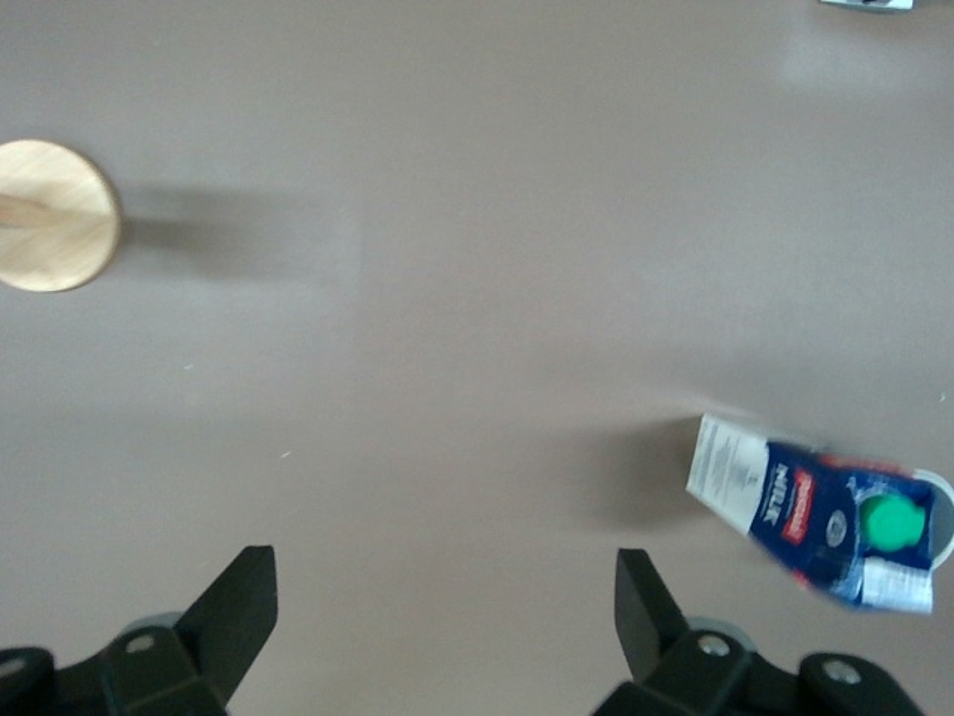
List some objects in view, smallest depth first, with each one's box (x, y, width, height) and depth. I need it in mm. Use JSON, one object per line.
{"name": "blue milk carton", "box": [687, 415, 267, 198], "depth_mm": 319}
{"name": "round wooden stand", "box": [0, 140, 121, 152], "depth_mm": 480}

